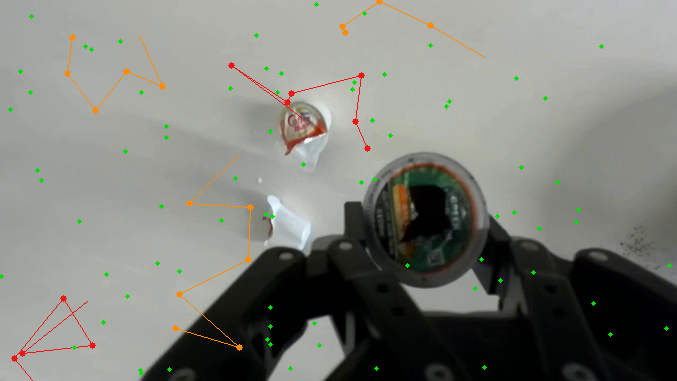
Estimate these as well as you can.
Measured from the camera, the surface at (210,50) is 11 inches away.
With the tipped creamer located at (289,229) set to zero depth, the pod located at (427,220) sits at -6 inches.
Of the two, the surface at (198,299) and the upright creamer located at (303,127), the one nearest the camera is the upright creamer located at (303,127).
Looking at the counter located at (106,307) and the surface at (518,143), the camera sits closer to the surface at (518,143).
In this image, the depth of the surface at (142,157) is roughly 13 inches.
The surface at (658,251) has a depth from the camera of 11 inches.
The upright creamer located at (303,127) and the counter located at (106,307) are 12 inches apart.
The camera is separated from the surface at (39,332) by 17 inches.
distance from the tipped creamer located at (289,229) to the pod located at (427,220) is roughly 7 inches
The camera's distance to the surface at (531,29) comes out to 9 inches.
